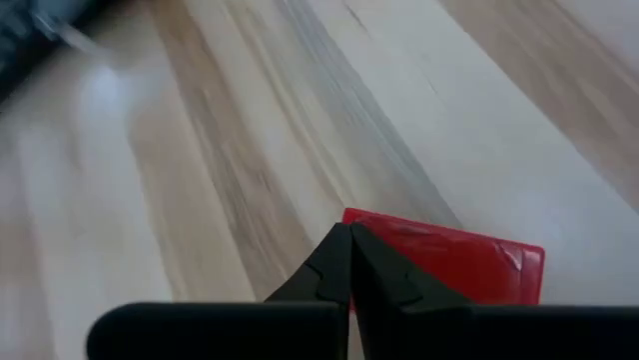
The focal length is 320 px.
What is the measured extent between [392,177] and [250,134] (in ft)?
0.203

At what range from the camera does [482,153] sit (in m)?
0.098

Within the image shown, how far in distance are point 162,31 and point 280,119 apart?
94 millimetres

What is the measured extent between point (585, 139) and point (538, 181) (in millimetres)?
16

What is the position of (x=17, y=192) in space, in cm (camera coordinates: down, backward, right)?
(0.6, -19.3, -18.2)

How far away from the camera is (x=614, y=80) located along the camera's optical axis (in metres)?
0.089

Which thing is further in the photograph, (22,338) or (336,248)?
(22,338)

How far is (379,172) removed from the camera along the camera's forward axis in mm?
110

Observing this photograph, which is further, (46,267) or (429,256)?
(46,267)

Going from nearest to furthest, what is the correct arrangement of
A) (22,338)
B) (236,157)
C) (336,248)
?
(336,248), (236,157), (22,338)

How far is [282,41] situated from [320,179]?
2.49 inches

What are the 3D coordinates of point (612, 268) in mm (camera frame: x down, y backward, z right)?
(22, -81, 74)

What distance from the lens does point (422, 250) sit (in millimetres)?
92

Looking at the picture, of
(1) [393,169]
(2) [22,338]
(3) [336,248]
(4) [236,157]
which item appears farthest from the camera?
(2) [22,338]

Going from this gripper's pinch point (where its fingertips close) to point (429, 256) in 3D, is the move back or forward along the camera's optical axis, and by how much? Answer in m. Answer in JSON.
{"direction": "back", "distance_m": 0.019}

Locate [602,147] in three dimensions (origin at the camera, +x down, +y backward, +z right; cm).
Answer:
(-0.9, -8.7, 7.6)

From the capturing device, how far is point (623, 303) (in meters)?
0.080

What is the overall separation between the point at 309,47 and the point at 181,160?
7.5 centimetres

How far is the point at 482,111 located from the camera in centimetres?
10.0

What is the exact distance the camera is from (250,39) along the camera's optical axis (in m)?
0.143

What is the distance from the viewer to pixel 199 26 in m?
0.158

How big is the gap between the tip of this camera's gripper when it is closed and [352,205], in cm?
1.1

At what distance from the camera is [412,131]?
0.108 m

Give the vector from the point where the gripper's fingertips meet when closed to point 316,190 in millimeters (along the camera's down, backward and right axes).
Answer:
(-15, -8, -12)

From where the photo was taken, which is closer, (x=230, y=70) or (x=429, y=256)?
(x=429, y=256)

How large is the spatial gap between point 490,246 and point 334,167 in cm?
5.5

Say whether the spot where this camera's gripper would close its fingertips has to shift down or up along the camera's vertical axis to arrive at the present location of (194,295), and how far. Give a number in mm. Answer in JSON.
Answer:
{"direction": "down", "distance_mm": 27}
